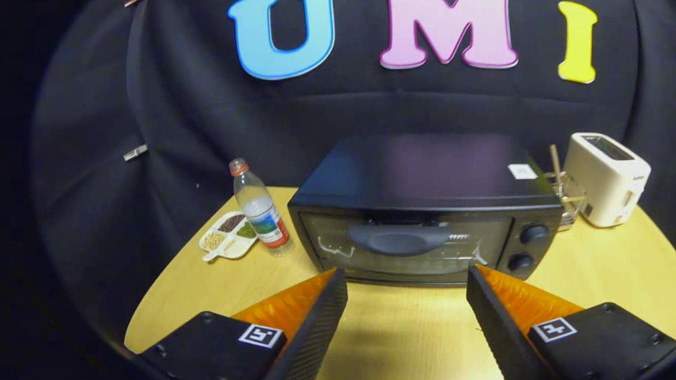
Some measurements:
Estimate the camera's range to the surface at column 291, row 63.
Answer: 62.9 cm
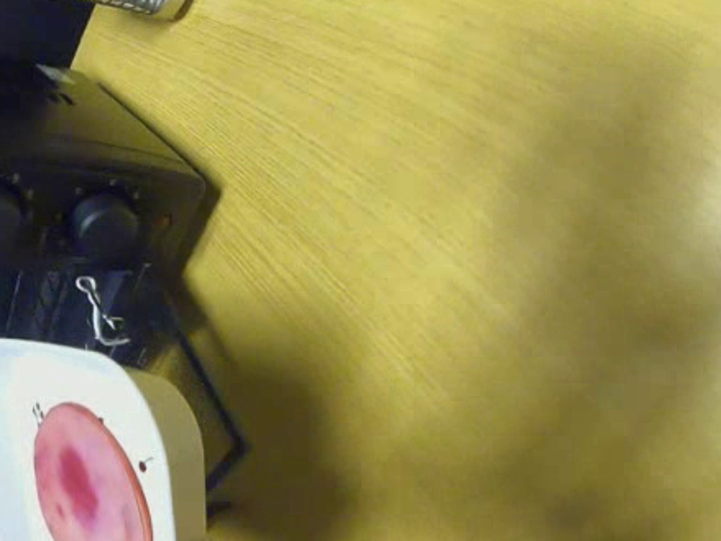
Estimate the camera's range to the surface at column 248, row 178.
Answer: 29.2 cm
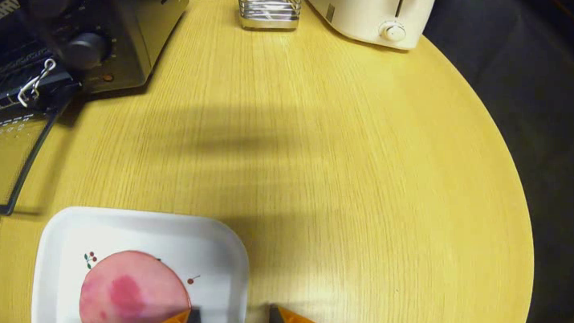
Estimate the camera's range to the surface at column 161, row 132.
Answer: 20.3 cm
